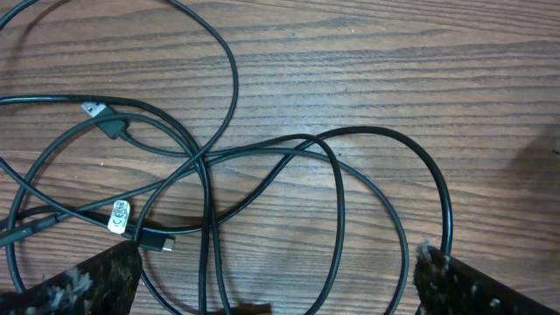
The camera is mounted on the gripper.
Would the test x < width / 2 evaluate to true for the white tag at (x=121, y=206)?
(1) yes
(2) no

1

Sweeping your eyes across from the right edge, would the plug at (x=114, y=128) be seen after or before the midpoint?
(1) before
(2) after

2

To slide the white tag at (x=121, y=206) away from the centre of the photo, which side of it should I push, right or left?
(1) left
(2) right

2

